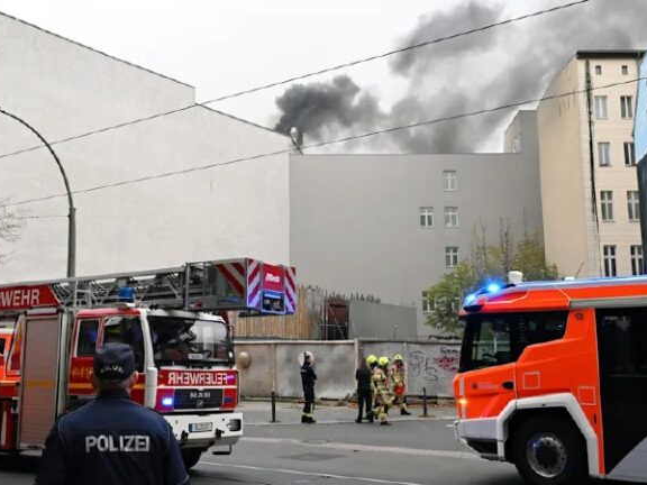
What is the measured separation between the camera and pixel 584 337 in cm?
945

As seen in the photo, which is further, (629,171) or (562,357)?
(629,171)

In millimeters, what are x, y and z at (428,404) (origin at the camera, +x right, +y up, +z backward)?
(3303, -5104, -24048)

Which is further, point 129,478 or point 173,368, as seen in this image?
point 173,368

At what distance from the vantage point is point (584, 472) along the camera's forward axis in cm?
935

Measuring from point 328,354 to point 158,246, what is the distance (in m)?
22.6

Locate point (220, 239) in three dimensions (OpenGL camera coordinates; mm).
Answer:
(-6719, 184, -50061)

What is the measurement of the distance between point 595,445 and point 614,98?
4172 cm

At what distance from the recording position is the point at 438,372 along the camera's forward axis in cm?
2498

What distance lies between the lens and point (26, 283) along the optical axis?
1190cm

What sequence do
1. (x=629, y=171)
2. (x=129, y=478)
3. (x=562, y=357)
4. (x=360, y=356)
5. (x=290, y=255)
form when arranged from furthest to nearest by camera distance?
(x=290, y=255) > (x=629, y=171) > (x=360, y=356) > (x=562, y=357) > (x=129, y=478)

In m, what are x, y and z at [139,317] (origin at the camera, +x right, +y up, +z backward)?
(-2.47, -1.00, -10.28)

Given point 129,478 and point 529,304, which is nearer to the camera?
point 129,478

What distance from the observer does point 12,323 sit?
12468mm

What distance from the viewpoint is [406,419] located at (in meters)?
20.4

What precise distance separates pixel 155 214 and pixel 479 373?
1454 inches

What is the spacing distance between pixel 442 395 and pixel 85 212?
24040 mm

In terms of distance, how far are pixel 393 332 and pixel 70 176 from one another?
1866 centimetres

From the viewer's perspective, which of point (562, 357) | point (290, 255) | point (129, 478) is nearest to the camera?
point (129, 478)

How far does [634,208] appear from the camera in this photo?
1835 inches

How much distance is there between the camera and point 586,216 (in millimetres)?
46180

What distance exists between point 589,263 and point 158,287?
39.3 metres

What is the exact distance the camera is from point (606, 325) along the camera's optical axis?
9383 millimetres
